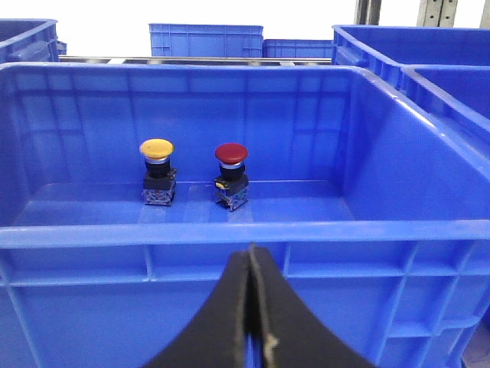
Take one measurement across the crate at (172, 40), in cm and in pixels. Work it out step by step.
True span: about 32.3 cm
Edge pixels: (150, 39), (261, 42)
Span in the image = sqrt((261 - 150)^2 + (42 - 39)^2) = 111 px
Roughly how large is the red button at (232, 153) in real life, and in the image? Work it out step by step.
True span: about 3.6 cm
Edge pixels: (215, 153), (247, 153)
Span in the image = 247 - 215 = 32 px
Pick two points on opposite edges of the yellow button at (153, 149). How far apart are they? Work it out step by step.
True span: about 3.7 cm
Edge pixels: (139, 149), (173, 149)
Span in the image = 173 - 139 = 34 px
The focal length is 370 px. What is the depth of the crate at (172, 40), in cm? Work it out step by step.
Depth = focal length * true span / span in the image = 370 * 32.3 / 111 = 107.7 cm
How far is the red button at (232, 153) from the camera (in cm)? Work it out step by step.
Depth = focal length * true span / span in the image = 370 * 3.6 / 32 = 41.6 cm
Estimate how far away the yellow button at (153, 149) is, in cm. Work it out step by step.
Depth = focal length * true span / span in the image = 370 * 3.7 / 34 = 40.3 cm
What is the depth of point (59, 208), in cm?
44.1
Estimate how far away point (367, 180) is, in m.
0.40
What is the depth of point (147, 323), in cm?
20.0
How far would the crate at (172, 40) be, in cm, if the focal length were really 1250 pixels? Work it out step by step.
Depth = focal length * true span / span in the image = 1250 * 32.3 / 111 = 363.7 cm
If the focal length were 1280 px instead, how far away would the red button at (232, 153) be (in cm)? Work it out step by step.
Depth = focal length * true span / span in the image = 1280 * 3.6 / 32 = 144.0 cm
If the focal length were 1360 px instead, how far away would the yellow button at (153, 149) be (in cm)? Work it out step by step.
Depth = focal length * true span / span in the image = 1360 * 3.7 / 34 = 148.0 cm
